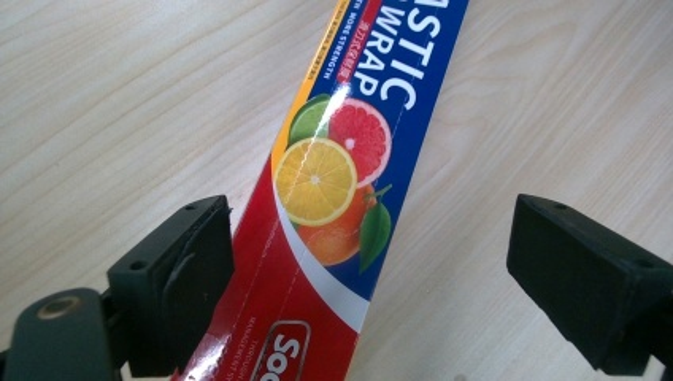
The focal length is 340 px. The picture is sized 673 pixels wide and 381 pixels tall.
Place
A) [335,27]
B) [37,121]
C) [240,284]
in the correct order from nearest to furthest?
[240,284], [335,27], [37,121]

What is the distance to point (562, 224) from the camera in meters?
0.076

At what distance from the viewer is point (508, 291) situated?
0.176 metres

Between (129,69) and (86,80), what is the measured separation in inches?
0.80

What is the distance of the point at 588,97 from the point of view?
0.208m

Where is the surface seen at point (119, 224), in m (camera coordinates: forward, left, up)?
(0.156, 0.098, -0.016)

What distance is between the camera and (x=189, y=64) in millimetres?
177

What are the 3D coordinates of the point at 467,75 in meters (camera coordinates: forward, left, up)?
(0.199, -0.077, 0.066)

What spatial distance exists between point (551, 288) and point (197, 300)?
0.268ft

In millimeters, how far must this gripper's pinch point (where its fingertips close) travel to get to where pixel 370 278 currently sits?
26

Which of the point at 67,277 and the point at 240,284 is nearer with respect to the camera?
the point at 240,284

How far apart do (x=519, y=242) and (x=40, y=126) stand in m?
0.204

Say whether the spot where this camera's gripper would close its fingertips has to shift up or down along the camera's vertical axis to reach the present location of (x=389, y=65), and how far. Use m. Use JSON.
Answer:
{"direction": "up", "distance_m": 0.054}

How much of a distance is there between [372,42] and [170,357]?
0.119 m

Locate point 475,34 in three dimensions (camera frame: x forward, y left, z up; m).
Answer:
(0.206, -0.084, 0.094)

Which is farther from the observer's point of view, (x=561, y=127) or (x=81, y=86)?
(x=561, y=127)

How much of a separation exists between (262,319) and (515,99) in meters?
0.183

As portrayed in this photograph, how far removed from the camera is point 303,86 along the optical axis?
5.01 inches

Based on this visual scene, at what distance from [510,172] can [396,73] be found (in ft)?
0.334

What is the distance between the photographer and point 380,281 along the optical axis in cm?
16.8

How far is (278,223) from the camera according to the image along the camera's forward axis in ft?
0.391

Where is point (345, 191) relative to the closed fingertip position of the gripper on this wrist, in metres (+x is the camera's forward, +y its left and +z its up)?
(0.010, 0.007, 0.006)

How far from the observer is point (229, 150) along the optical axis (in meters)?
0.170

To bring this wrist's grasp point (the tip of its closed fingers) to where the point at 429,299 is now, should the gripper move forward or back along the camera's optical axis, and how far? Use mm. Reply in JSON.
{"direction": "forward", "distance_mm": 57}

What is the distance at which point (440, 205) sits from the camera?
0.180 meters

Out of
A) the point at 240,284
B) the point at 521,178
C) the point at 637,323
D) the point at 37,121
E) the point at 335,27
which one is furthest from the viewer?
the point at 521,178

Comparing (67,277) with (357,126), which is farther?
(67,277)
